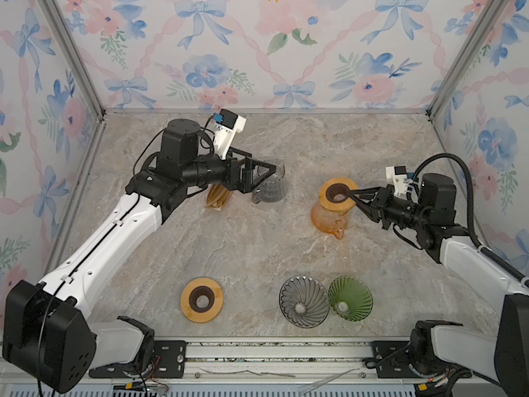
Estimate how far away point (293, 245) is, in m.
0.930
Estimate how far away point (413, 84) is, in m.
1.208
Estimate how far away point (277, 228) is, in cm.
96.3
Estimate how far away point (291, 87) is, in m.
1.226
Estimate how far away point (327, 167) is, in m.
1.100
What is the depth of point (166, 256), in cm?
90.6
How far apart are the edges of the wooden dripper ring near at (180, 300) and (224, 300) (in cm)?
10.3
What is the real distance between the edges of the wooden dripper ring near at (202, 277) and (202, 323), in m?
0.100
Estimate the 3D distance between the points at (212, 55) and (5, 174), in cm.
64.8
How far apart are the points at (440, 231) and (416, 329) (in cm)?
21.3
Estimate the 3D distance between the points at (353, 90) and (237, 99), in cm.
41.0
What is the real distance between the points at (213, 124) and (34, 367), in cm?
44.4
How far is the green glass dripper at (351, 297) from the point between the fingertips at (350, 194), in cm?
24.1
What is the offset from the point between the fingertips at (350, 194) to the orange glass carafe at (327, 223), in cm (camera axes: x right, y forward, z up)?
-2.9, 11.7, -9.8
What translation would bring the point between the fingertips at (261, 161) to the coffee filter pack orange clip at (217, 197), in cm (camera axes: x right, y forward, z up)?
-11.2, 22.9, -10.7
